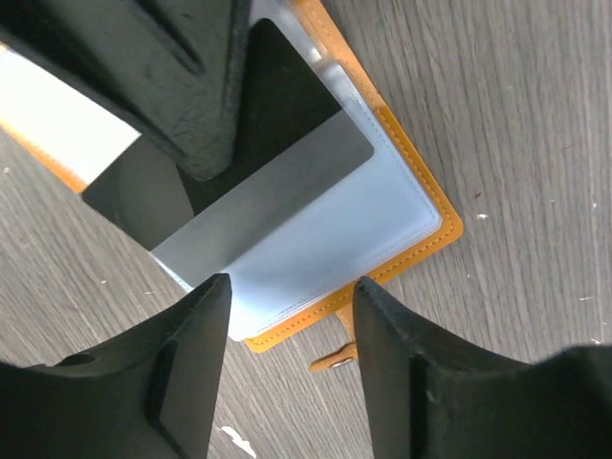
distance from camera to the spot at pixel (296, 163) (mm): 133
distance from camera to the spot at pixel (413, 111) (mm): 143
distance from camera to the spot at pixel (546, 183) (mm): 153
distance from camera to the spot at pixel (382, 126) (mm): 136
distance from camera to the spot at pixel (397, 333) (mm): 90
